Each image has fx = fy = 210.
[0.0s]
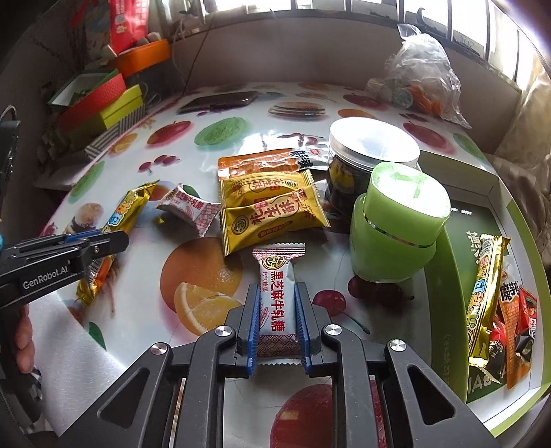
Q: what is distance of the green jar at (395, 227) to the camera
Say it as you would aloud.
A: nine centimetres
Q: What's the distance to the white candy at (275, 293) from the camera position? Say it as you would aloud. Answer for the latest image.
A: eleven centimetres
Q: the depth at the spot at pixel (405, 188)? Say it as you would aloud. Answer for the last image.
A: nine centimetres
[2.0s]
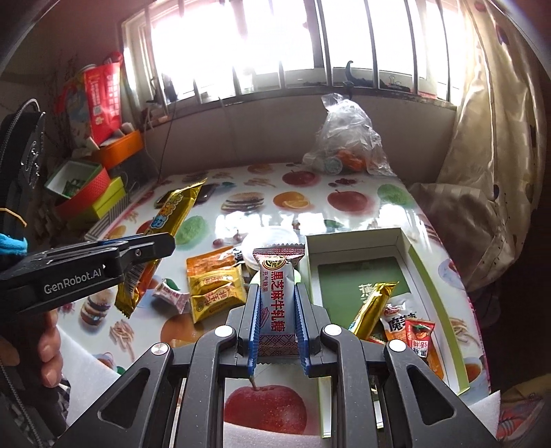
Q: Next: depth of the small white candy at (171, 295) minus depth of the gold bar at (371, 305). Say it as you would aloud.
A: five centimetres
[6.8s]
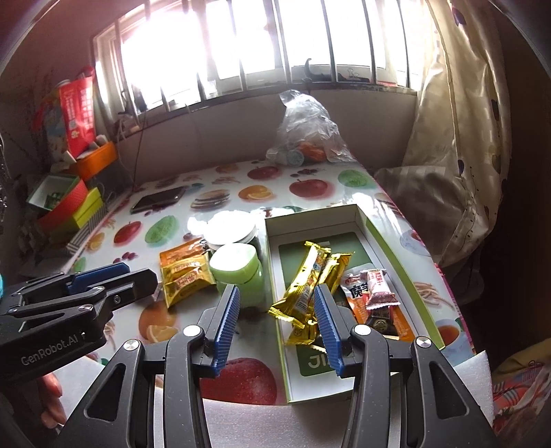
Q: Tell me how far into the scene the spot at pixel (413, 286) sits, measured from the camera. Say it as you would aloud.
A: eighteen centimetres
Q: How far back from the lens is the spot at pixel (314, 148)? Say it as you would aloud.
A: fifty-one centimetres
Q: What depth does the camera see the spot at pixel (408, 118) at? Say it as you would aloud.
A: fifty-four centimetres
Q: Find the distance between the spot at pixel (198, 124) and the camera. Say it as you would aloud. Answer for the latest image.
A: fifty-nine centimetres
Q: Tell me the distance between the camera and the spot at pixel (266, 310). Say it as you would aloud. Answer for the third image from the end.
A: ten centimetres
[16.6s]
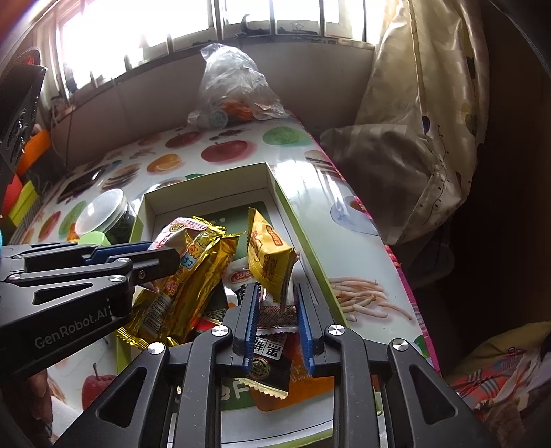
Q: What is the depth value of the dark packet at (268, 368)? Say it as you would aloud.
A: ten centimetres
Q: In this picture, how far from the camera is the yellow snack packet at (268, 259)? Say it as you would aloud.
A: eleven centimetres
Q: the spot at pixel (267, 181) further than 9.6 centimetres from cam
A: yes
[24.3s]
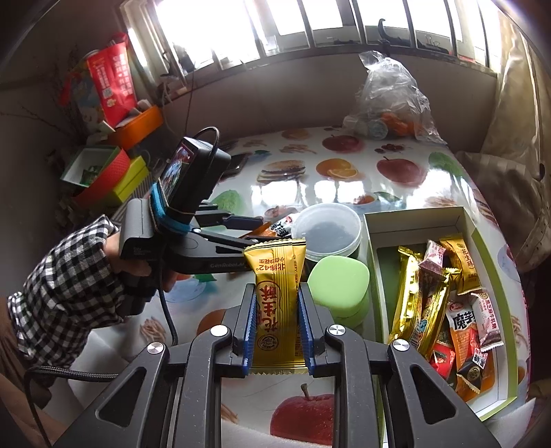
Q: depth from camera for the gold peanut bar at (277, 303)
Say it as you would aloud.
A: eleven centimetres
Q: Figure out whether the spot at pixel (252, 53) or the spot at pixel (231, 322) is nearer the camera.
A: the spot at pixel (231, 322)
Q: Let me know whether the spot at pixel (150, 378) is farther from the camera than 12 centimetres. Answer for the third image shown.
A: no
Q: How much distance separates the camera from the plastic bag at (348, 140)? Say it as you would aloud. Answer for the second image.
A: forty-four centimetres
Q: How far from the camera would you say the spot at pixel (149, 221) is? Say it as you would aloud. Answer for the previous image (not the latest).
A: twenty-one centimetres
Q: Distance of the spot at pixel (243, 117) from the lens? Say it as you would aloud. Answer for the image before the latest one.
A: forty-two centimetres
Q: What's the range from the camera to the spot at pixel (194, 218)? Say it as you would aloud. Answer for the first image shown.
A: fifteen centimetres
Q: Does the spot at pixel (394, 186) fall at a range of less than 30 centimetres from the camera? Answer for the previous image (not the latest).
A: no
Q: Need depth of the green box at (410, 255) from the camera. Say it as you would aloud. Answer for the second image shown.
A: twenty-five centimetres
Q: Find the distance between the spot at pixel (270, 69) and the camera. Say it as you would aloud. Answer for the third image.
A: fifty-three centimetres
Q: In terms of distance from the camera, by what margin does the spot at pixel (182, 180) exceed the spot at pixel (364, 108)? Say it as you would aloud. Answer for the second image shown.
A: twelve centimetres
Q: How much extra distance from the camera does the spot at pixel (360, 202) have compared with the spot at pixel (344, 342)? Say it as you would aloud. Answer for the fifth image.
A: twenty-two centimetres
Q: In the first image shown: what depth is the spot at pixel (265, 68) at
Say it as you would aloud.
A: forty-five centimetres
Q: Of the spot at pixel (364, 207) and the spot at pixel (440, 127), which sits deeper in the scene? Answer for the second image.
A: the spot at pixel (440, 127)
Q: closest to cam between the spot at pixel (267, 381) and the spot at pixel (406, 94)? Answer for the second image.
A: the spot at pixel (267, 381)
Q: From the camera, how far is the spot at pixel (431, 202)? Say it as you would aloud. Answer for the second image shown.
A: fifty centimetres
